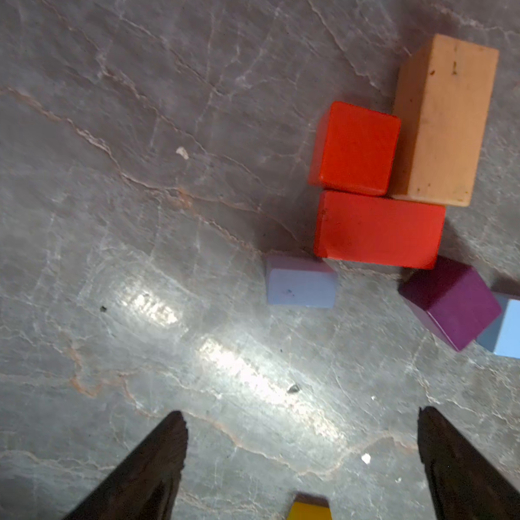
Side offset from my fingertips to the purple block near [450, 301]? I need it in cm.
Roughly 6.7cm to the right for the purple block near [450, 301].
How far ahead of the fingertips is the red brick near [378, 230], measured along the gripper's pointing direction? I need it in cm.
Around 6.5cm to go.
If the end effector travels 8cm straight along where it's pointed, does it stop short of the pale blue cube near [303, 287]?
No
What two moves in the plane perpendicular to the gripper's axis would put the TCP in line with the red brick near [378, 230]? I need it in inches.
To center the red brick near [378, 230] on the tool axis, the gripper moves 1.4in to the right and 1.5in up.
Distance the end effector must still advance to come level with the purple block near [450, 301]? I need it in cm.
Roughly 4.8cm.
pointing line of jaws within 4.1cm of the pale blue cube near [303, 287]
Yes
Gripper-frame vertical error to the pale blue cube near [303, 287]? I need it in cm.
In the gripper's own frame, the vertical correction needed to align with the pale blue cube near [303, 287] is 2.3cm up.
